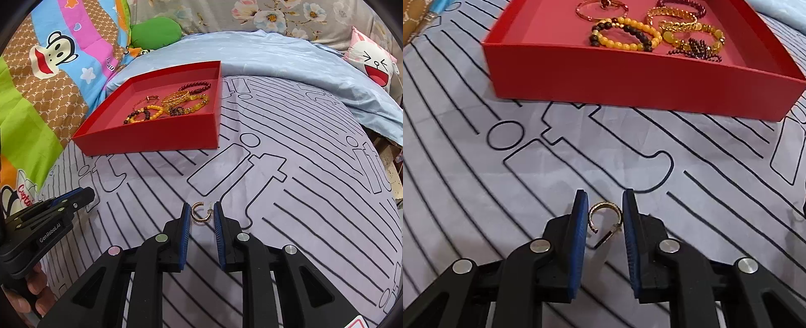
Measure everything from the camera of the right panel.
0.3 metres — is the red tray at pixel column 645, row 91 closer than that to the camera?
[a] Yes
[b] No
a
Estimate the camera's range to the bed sheet at pixel column 436, row 184.
[a] 0.138 metres
[b] 0.070 metres
a
closest to cam between pixel column 652, row 273 and pixel column 589, row 179?
[a] pixel column 589, row 179
[b] pixel column 652, row 273
b
Camera-to-pixel column 597, row 23 range?
[a] 0.039 metres
[b] 0.217 metres
[c] 0.123 metres
[d] 0.070 metres
b
What depth would a depth sensor at the camera report for pixel column 676, row 243?
[a] 0.119 metres
[b] 0.171 metres
[c] 0.246 metres
[d] 0.083 metres
d
Which is at less depth: pixel column 598, row 22 or pixel column 551, row 96?
[a] pixel column 551, row 96
[b] pixel column 598, row 22
a
